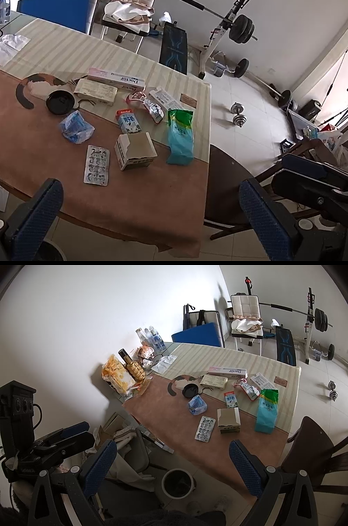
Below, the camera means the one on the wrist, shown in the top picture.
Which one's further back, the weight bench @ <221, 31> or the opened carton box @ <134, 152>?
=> The weight bench.
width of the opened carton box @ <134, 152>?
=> Approximately 10.5 cm.
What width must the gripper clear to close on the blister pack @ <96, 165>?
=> Approximately 6.6 cm.
